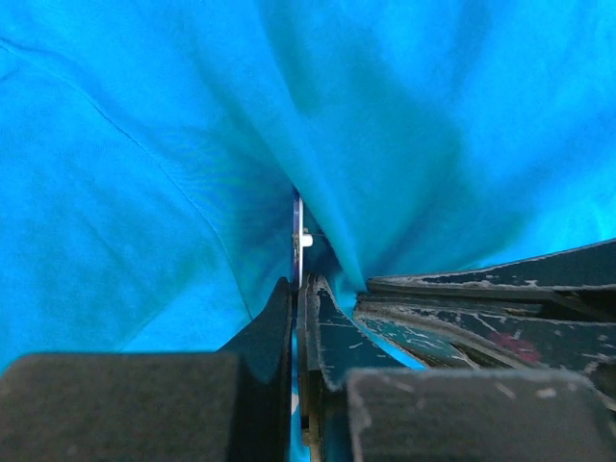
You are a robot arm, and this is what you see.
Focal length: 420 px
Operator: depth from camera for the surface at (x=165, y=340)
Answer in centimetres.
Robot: That's 14.4 centimetres.
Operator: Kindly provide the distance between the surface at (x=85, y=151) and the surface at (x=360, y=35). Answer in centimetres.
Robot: It's about 10.2 centimetres.
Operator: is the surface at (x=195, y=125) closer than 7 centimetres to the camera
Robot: nope
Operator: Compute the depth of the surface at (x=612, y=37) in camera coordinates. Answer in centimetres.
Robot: 17.9 centimetres from the camera.
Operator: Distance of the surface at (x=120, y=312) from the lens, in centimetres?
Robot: About 14.0 centimetres.
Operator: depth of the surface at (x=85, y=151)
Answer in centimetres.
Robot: I'd say 13.3 centimetres.
